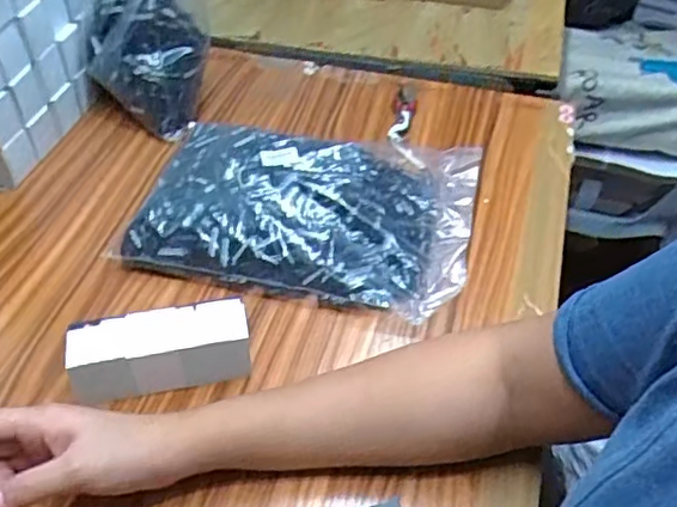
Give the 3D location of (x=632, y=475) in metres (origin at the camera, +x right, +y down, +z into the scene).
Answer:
(0.116, 0.088, 0.275)

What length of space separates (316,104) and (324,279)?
283 millimetres

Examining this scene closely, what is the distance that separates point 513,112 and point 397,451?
0.446 meters

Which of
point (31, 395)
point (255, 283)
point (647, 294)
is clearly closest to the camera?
point (647, 294)

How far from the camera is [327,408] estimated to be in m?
0.432

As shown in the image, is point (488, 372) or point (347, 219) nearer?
point (488, 372)

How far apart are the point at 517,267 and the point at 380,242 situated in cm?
12.0

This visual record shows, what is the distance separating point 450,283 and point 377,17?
0.464m

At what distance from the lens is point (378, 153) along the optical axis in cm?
64.4

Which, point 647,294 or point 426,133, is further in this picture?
point 426,133

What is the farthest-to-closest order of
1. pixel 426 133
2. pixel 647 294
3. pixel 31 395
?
pixel 426 133 > pixel 31 395 > pixel 647 294

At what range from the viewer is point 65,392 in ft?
1.621

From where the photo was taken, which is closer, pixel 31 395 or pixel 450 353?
pixel 450 353

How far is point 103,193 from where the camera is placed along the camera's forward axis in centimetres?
65.0

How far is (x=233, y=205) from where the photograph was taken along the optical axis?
0.568 m

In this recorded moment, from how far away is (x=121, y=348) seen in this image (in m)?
0.469

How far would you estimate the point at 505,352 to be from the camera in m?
0.428

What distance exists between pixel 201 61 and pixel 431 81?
0.254 m

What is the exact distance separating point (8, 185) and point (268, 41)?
34.3 centimetres

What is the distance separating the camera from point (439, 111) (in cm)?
74.7

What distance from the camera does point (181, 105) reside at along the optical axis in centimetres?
70.8

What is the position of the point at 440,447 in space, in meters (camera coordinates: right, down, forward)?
(0.064, 0.121, 0.434)

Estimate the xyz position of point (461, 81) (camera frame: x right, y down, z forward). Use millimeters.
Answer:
(138, -193, 782)
